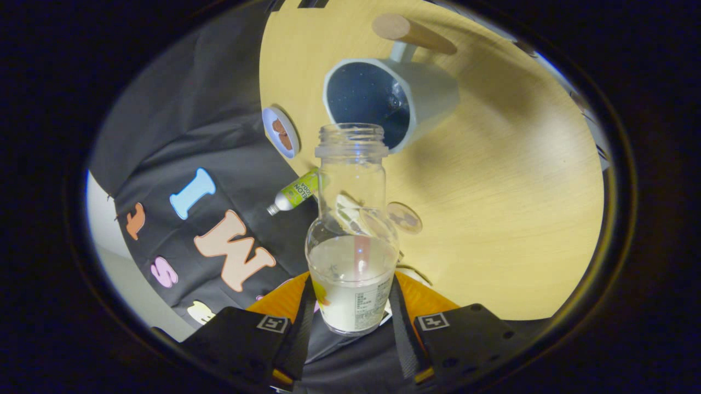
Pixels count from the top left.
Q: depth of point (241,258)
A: ~0.683 metres.
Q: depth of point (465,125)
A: ~0.177 metres.
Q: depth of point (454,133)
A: ~0.198 metres.
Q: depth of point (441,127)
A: ~0.206 metres.
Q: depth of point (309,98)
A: ~0.327 metres.
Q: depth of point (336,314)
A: ~0.109 metres.
